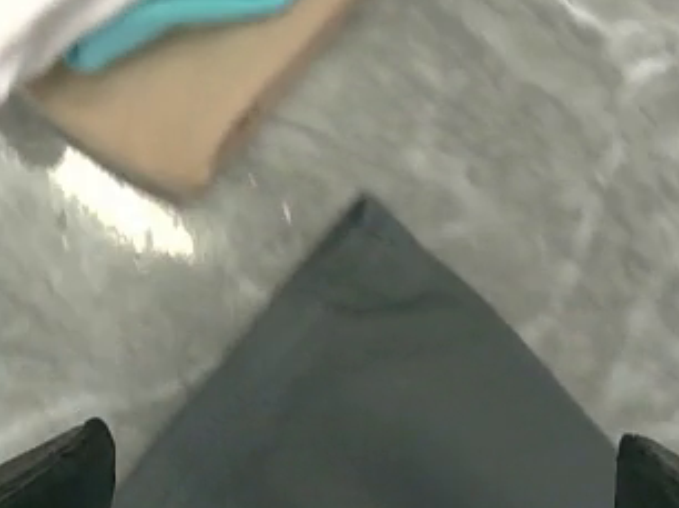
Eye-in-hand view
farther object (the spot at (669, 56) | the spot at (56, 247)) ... the spot at (669, 56)
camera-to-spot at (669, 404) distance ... 30.8 cm
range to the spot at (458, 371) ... 29.1 cm
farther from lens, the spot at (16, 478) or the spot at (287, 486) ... the spot at (287, 486)
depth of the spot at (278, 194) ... 27.9 cm
